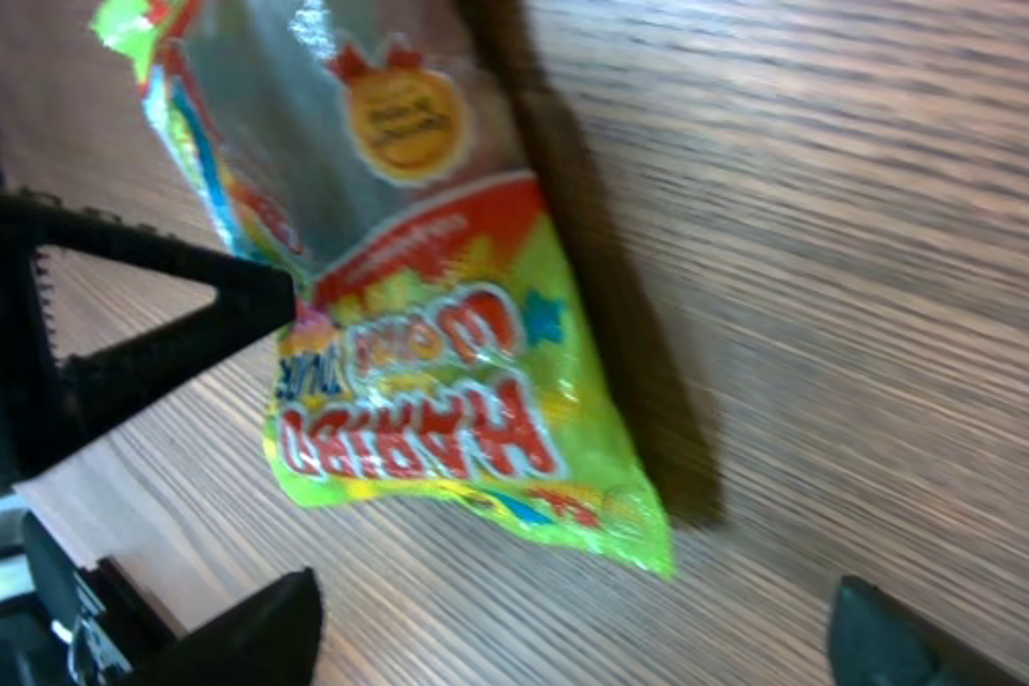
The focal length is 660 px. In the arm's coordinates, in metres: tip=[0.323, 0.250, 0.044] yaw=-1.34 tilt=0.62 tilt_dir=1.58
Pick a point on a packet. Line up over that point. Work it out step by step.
Packet: at (329, 115)
Spot straight below the gripper: (727, 466)
Gap right in the image ≈ -0.088 m
Gap up in the image ≈ 0.072 m
Image right, in the arm's axes = (cos(yaw), sin(yaw)) = (cos(-1.34), sin(-1.34)) = (0.229, -0.973)
Image up, in the arm's axes = (-sin(yaw), cos(yaw)) = (0.973, 0.229)
Move = gap right * image right + gap up * image up = -0.088 * (0.229, -0.973) + 0.072 * (0.973, 0.229) = (0.050, 0.102) m
New position = tip + move = (0.323, 0.250) + (0.050, 0.102) = (0.373, 0.352) m
Distance to move = sqrt(0.050^2 + 0.102^2) = 0.114 m
Lined up to begin with (within 0.02 m)? 0.114 >= 0.02, so no
